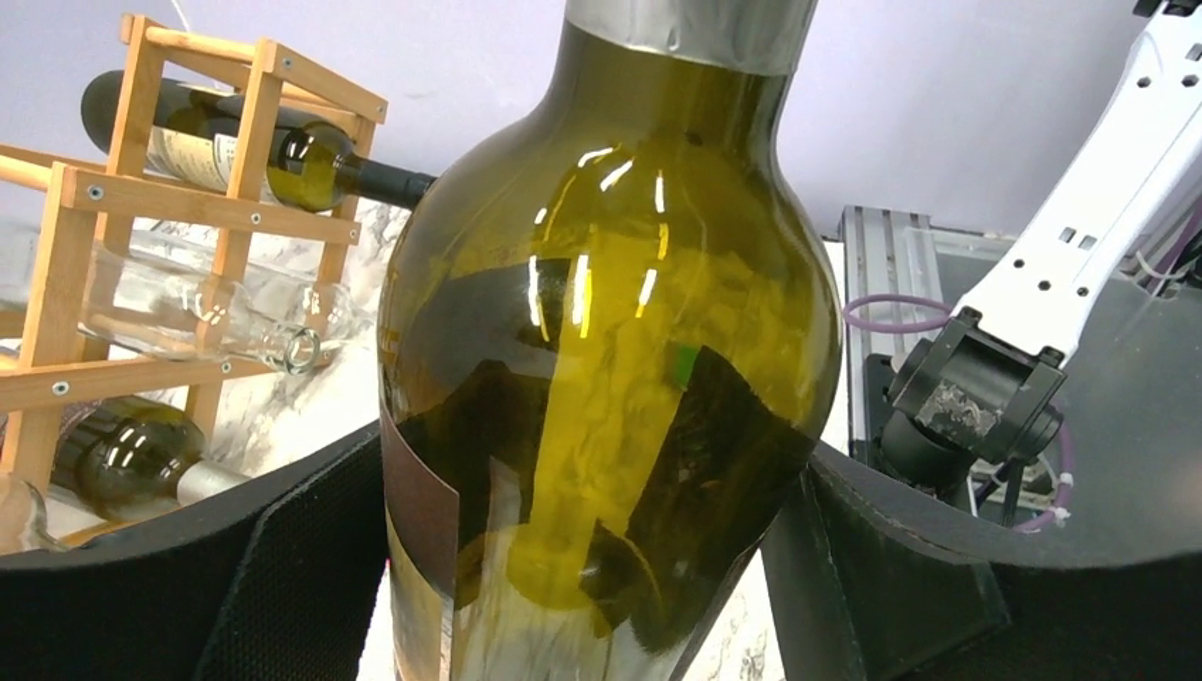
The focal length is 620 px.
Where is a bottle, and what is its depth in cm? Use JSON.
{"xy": [611, 341], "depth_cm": 7.7}
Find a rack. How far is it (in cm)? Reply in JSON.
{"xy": [64, 372], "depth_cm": 31.7}
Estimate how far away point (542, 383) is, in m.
0.079
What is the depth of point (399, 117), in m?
0.705
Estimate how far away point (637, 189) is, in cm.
7.6
